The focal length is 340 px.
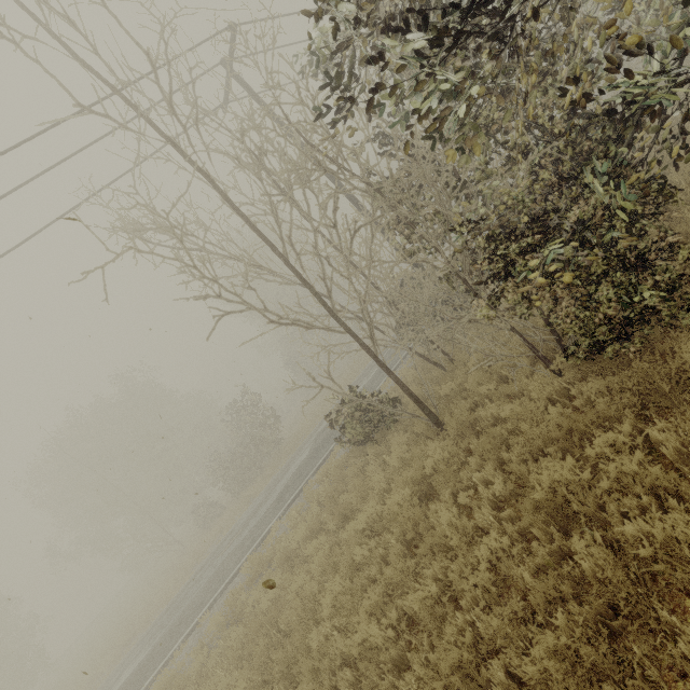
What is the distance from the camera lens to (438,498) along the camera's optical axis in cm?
677

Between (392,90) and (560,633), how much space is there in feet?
17.6

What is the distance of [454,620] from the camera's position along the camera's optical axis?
4246mm

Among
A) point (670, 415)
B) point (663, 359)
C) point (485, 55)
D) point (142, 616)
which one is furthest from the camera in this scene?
point (142, 616)

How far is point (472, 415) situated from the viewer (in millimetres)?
7086

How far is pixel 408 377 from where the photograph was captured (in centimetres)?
1238

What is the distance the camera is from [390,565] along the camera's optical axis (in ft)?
19.1

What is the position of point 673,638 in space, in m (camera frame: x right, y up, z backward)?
(2.70, -2.41, -2.83)

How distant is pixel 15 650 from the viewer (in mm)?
25984

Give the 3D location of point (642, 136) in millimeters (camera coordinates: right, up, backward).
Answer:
(3948, 2773, -4586)

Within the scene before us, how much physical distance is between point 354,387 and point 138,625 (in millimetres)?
19746

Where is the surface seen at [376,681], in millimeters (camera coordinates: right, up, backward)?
(413, -4372, -4477)

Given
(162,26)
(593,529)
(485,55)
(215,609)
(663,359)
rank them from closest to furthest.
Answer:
(485,55), (593,529), (663,359), (162,26), (215,609)

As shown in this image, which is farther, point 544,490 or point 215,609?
point 215,609

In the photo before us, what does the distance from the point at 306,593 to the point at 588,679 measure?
194 inches

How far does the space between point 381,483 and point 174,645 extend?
10.1 metres

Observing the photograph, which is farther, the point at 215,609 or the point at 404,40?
the point at 215,609

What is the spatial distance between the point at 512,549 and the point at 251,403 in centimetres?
2165

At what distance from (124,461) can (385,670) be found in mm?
33266

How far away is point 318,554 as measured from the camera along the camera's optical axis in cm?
729

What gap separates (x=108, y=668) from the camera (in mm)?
17078

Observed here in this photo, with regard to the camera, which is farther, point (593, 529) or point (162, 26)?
point (162, 26)
